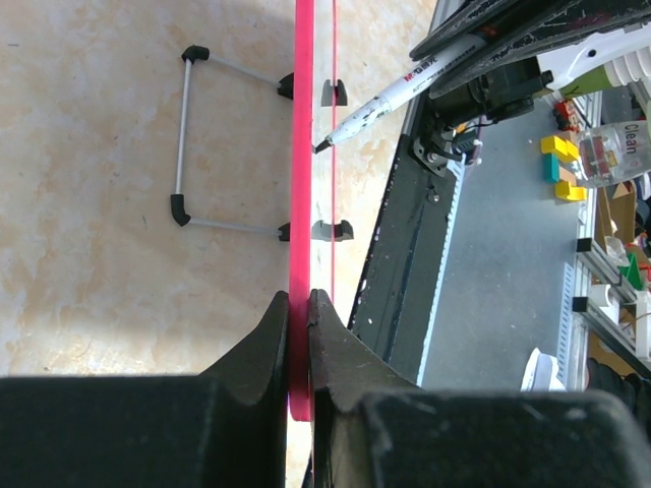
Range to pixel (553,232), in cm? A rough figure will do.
~82cm
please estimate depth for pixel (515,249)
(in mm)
~714mm
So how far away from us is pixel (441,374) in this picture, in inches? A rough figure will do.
~22in
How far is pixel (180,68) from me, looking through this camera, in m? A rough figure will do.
~0.37m
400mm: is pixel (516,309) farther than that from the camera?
Yes
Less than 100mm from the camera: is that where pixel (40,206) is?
No
